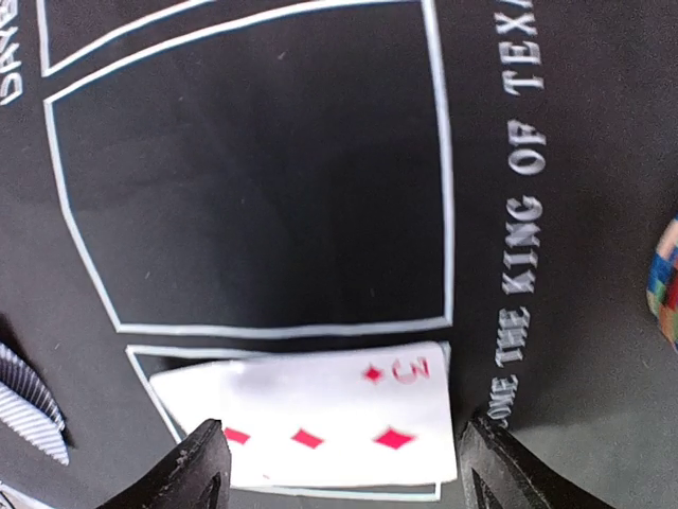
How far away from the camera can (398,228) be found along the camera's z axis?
72mm

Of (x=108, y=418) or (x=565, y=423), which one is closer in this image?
(x=565, y=423)

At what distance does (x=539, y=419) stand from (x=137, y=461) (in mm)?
166

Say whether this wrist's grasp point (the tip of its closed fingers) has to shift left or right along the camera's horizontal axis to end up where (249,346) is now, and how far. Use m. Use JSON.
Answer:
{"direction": "left", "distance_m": 0.025}

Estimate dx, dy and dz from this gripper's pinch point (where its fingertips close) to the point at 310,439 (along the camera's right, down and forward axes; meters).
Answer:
(-0.010, 0.004, 0.006)

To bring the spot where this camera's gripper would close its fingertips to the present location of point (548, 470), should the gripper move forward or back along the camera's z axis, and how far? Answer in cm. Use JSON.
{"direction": "back", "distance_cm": 3.4}

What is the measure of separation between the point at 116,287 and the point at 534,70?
0.373 ft

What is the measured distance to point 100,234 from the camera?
81 mm

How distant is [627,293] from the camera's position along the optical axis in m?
0.071

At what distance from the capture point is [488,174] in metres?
0.065

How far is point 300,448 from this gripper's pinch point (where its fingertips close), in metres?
0.019

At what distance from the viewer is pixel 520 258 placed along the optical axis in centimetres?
7.1

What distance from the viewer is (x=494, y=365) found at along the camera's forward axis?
0.083 m

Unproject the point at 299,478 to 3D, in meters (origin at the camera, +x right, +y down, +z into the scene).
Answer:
(-0.015, 0.079, 0.109)

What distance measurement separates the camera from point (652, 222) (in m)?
0.063

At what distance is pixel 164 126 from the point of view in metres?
0.068

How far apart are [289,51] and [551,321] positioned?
83 mm

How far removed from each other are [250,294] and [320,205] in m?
0.028

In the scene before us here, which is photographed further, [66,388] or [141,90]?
[66,388]

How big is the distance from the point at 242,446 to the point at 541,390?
0.311 ft

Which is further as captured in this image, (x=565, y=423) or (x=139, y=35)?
(x=565, y=423)

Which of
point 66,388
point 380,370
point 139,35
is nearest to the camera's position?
point 139,35

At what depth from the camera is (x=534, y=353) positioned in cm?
8.0

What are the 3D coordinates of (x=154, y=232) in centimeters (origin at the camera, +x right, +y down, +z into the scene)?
(-4.5, -0.5, 7.9)

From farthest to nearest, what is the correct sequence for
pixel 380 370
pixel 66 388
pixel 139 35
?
pixel 66 388 → pixel 380 370 → pixel 139 35

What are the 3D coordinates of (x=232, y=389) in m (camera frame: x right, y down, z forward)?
(-0.031, 0.039, 0.095)
